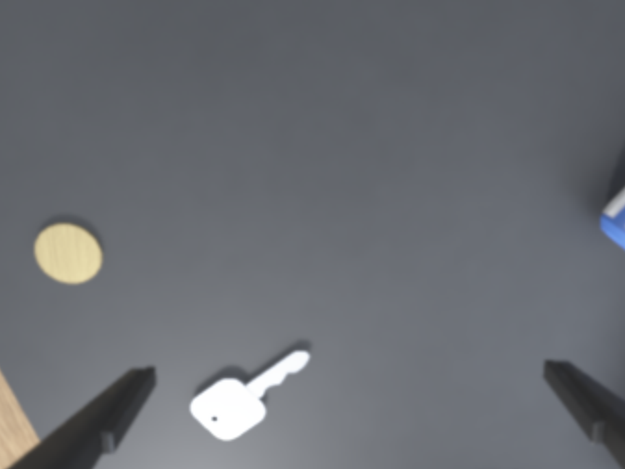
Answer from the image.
- the key @ column 242, row 397 depth value: 238 millimetres.
- distance from camera to the coin @ column 69, row 253: 216 millimetres.
- measured distance the coin @ column 69, row 253 to the key @ column 242, row 397: 90 millimetres.
- the spot at column 364, row 264 range from camera: 221 millimetres.
- the spot at column 38, row 247 camera distance: 215 millimetres.
- direct distance the spot at column 540, row 430–the spot at column 533, row 201: 112 millimetres.
- closest to lens, the spot at column 219, row 230 or the spot at column 540, row 430: The spot at column 219, row 230.
- the spot at column 214, row 186 observed depth: 209 millimetres.
